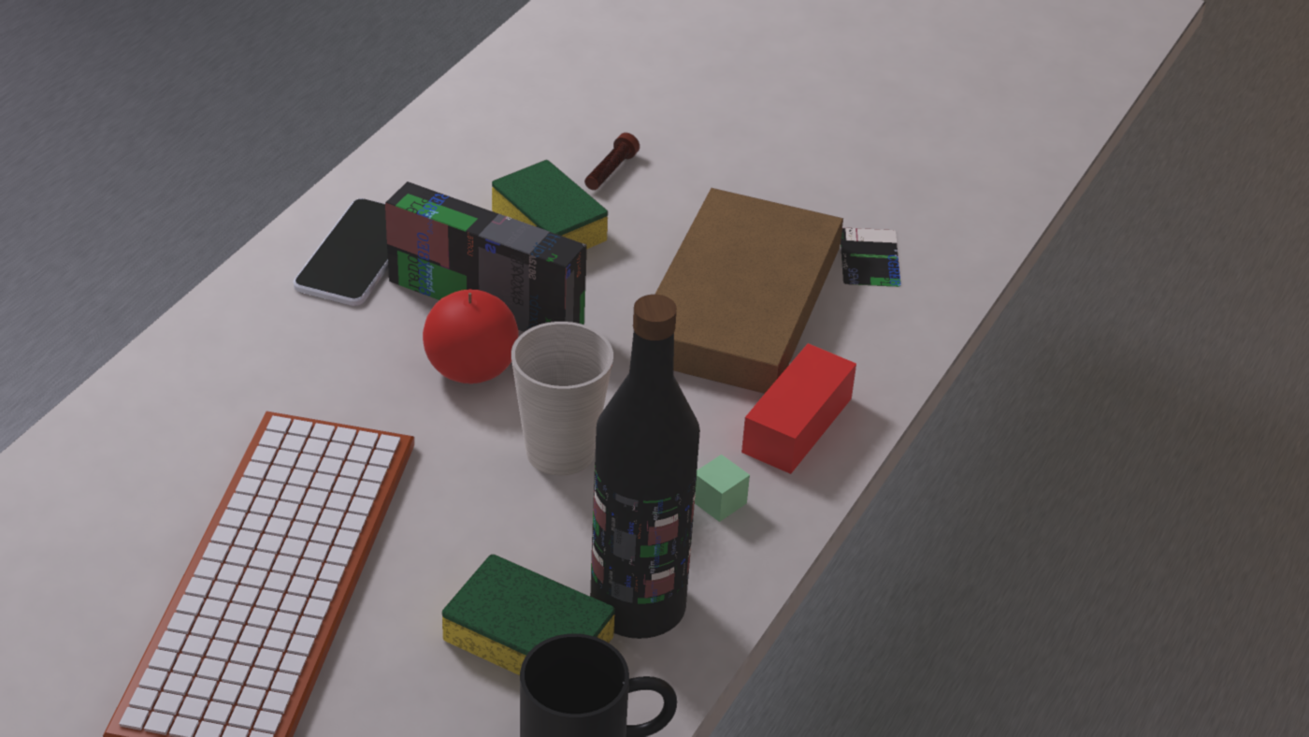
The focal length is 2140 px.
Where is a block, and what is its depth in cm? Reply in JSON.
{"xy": [798, 408], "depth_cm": 180.0}
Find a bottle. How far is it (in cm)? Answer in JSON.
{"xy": [645, 484], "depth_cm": 154.3}
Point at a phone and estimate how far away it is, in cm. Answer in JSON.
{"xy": [349, 256], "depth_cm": 197.8}
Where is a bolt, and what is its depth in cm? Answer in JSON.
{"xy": [612, 160], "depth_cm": 209.3}
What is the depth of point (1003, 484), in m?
2.807
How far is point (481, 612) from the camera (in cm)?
162.2
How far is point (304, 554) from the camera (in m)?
1.682
